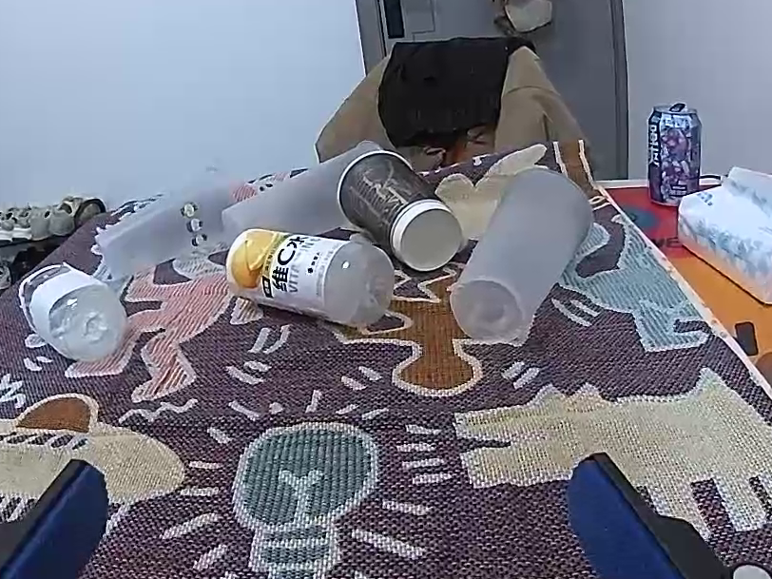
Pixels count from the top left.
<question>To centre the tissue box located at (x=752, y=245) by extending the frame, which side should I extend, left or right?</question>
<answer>right</answer>
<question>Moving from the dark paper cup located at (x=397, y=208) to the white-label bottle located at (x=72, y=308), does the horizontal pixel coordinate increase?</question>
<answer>no</answer>
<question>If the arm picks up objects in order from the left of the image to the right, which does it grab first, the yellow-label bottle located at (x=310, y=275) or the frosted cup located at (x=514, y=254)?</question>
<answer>the yellow-label bottle</answer>
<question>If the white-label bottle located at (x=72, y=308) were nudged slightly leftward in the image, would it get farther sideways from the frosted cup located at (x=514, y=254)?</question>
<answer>yes</answer>
